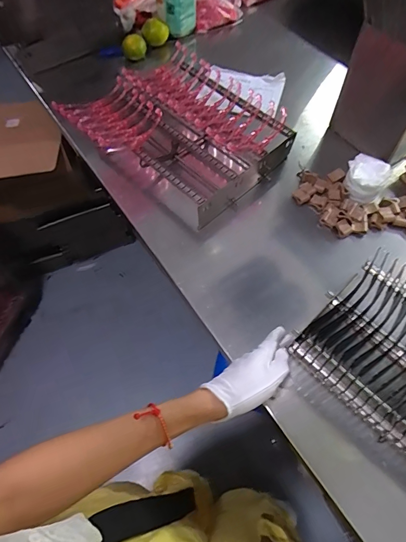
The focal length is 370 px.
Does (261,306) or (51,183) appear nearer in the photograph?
(51,183)

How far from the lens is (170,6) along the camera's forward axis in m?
0.870

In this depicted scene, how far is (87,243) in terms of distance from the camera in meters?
1.448

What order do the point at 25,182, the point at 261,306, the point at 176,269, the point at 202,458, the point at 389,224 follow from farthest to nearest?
the point at 176,269, the point at 261,306, the point at 202,458, the point at 25,182, the point at 389,224

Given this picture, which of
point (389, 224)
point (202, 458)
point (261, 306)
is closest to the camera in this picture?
point (389, 224)

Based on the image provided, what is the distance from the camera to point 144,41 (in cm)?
86.9

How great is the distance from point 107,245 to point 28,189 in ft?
1.641

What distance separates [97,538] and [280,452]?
99.6cm

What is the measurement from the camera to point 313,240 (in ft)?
3.759

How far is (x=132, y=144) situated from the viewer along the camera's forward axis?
2.038ft

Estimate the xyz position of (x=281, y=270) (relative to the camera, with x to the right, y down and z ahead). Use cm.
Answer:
(26.5, -0.3, 123.7)

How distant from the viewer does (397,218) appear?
62.6 centimetres

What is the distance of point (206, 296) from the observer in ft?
4.691

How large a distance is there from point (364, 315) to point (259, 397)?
0.795 ft

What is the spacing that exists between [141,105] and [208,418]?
21.14 inches

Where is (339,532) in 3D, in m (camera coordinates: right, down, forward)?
(0.395, 0.754, 1.058)

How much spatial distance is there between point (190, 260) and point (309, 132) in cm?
69.1

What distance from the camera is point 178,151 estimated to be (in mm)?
697

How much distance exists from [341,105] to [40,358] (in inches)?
53.33

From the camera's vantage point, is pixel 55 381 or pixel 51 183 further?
pixel 55 381

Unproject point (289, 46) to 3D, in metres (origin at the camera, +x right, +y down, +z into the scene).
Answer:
(0.236, -0.611, 0.998)

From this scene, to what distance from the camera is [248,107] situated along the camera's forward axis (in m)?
0.673

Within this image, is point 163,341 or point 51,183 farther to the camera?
point 163,341
